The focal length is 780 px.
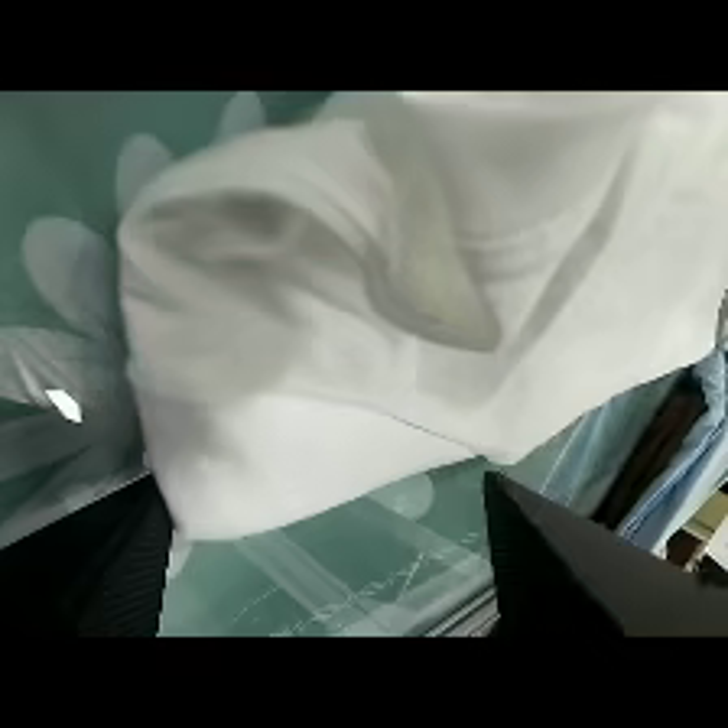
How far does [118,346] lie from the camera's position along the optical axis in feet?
0.489

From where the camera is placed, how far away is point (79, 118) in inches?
4.79

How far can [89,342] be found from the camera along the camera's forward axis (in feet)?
0.471

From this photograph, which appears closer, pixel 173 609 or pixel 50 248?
pixel 50 248

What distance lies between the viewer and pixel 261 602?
0.250 meters

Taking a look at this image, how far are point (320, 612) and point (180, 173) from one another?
0.656 ft

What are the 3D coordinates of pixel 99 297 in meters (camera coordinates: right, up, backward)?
(-0.043, 0.014, -0.140)

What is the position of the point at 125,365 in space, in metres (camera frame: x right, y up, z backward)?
(-0.042, 0.002, -0.153)

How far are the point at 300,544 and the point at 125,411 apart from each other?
0.106 metres

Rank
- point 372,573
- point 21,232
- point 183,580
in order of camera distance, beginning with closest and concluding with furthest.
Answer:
point 21,232
point 183,580
point 372,573

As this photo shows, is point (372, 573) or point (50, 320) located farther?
point (372, 573)

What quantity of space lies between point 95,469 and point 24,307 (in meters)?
0.043

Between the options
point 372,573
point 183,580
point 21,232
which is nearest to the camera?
point 21,232

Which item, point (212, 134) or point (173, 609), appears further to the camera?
point (173, 609)

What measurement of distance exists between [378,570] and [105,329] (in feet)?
0.656

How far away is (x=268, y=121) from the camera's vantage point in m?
0.151

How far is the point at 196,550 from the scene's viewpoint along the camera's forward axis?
0.674ft

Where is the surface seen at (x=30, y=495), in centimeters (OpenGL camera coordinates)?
(-5.9, -2.3, -15.0)

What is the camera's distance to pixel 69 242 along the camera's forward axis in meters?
0.131

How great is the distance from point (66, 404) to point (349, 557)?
0.161 m

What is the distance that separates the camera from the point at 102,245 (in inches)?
5.33

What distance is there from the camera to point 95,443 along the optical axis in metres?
0.157

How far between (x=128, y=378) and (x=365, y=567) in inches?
6.80
